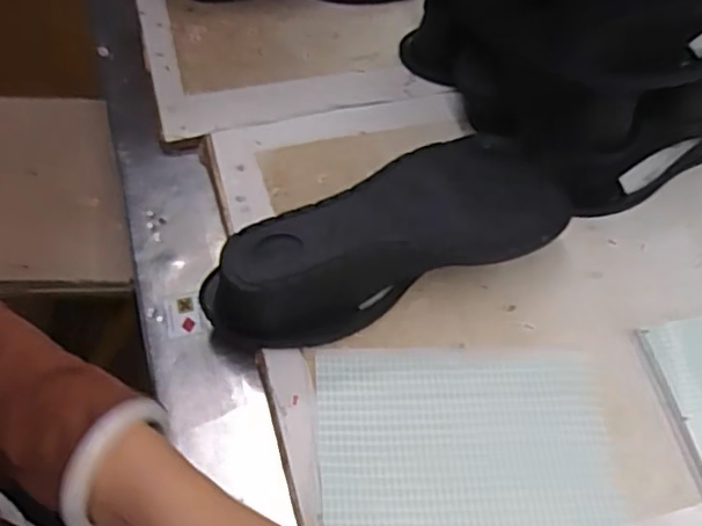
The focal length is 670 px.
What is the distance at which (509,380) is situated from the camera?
482 mm

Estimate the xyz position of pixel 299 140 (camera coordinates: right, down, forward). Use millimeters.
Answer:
(-46, -110, 601)

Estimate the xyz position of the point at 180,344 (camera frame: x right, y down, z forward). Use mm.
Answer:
(-129, 62, 503)

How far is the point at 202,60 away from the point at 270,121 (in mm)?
105

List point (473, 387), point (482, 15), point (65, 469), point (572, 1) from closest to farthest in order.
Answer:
point (65, 469)
point (572, 1)
point (473, 387)
point (482, 15)

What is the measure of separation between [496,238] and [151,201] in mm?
297

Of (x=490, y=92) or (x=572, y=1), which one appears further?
(x=490, y=92)

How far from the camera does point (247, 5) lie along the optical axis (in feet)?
2.266

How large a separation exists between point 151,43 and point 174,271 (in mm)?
262

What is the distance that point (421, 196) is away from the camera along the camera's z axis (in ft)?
1.542

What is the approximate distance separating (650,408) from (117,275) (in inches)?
23.75

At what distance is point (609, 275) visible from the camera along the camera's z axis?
539 millimetres

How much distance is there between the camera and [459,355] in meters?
0.491

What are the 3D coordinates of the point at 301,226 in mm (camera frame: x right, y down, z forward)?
(-33, -24, 446)

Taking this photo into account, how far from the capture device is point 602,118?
481 millimetres

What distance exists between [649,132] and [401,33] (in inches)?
10.49

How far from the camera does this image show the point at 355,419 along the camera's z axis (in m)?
0.459

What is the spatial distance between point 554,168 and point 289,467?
313mm

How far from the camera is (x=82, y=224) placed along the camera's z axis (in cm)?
83.7

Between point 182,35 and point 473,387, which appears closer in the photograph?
point 473,387

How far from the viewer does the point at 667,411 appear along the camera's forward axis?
1.559 feet

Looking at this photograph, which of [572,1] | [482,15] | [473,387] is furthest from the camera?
[482,15]

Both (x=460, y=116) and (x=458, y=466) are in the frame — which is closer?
(x=458, y=466)
